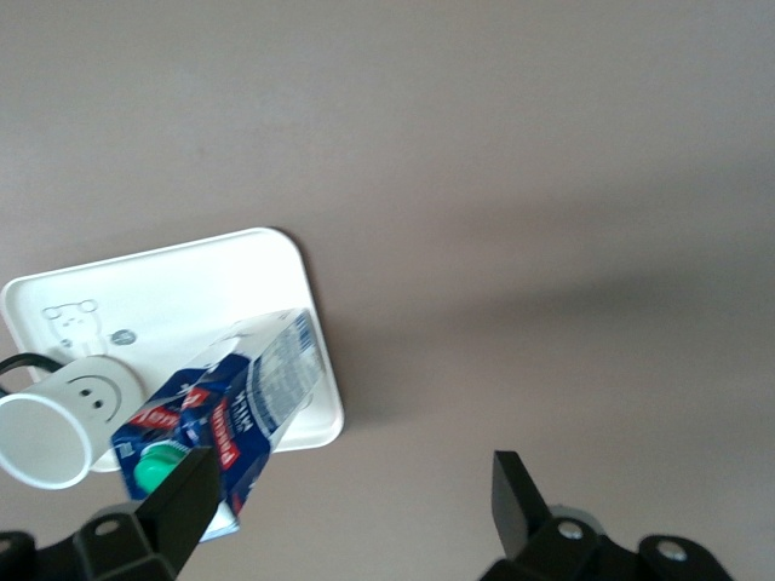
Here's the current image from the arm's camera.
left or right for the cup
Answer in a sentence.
Relative to the gripper, the cup is on the left.
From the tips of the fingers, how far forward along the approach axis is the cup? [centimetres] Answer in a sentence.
The forward offset of the cup from the gripper's fingertips along the approach axis is 26.2 centimetres.
